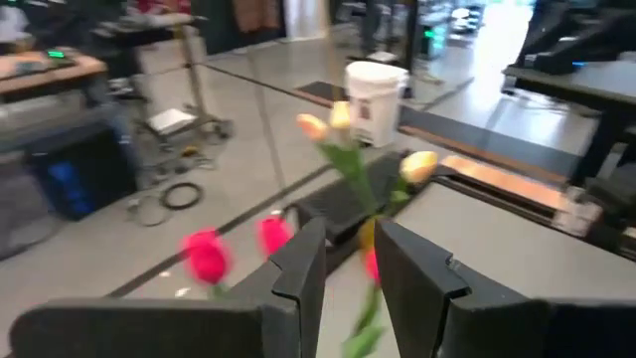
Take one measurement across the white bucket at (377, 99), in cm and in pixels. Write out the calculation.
True size: about 39.9 cm
Opposite edges: (349, 97), (398, 110)
Apparent size = sqrt((398 - 349)^2 + (110 - 97)^2) = 51 px
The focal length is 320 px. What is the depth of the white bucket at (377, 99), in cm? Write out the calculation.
Depth = focal length * true size / apparent size = 320 * 39.9 / 51 = 250.4 cm
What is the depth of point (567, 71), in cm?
108.1
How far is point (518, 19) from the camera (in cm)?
474.1
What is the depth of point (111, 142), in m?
2.063
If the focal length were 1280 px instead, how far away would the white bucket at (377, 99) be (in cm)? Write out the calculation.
Depth = focal length * true size / apparent size = 1280 * 39.9 / 51 = 1001.4 cm
